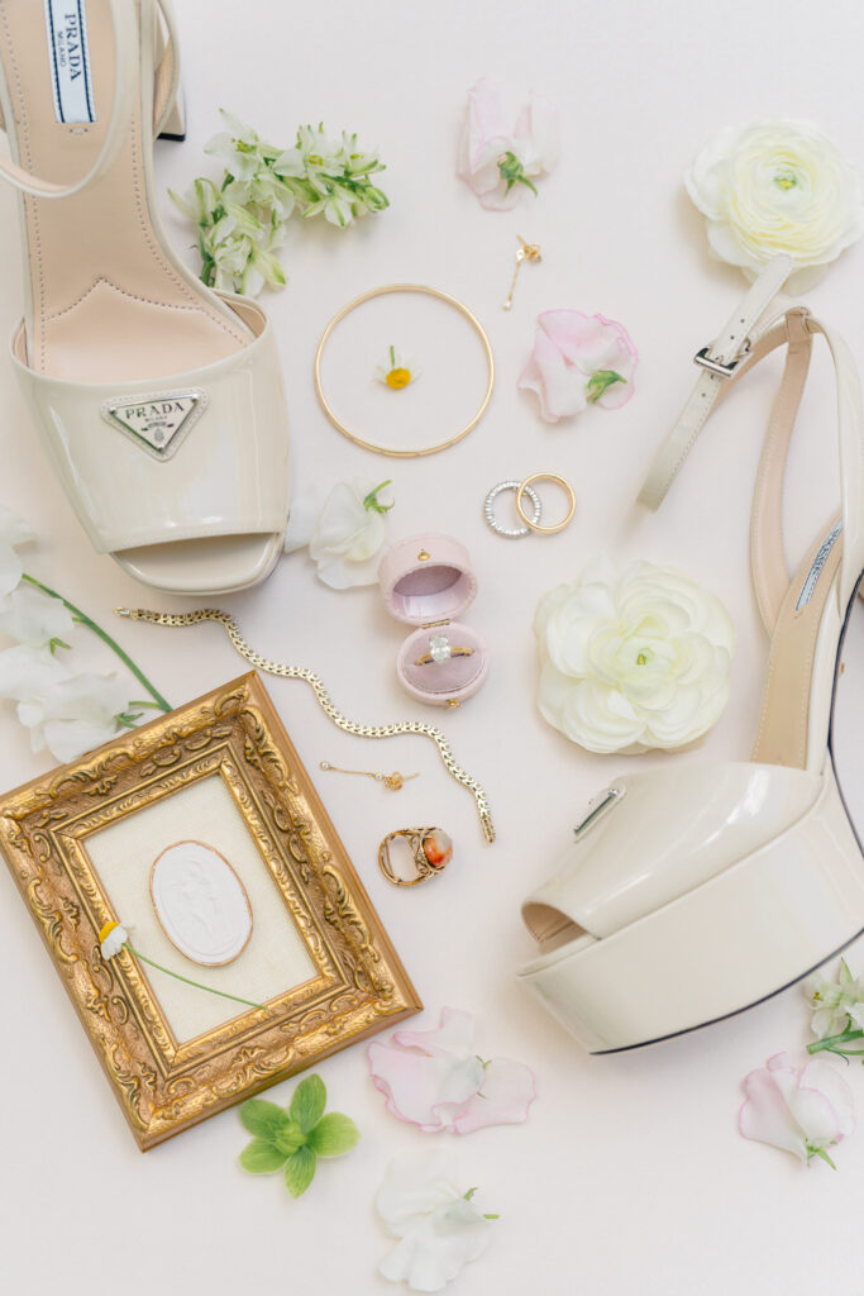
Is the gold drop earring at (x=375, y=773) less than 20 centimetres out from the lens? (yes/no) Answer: No
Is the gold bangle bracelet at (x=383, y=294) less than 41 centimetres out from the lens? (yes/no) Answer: No
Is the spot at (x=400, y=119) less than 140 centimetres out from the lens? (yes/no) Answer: Yes
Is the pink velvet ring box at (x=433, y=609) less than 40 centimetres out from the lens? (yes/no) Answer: No
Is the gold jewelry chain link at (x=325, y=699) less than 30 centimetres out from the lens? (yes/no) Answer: No
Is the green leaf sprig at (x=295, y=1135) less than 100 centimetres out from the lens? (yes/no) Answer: Yes
